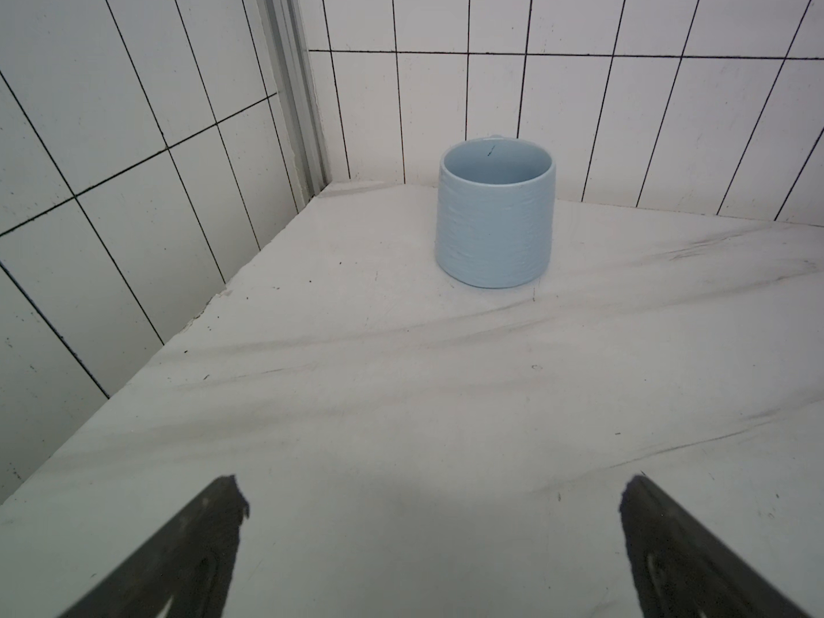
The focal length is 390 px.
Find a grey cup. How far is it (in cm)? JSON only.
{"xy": [496, 196], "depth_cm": 27.8}
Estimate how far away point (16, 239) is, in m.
0.253
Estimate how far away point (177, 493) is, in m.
0.198
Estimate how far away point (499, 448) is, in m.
0.211
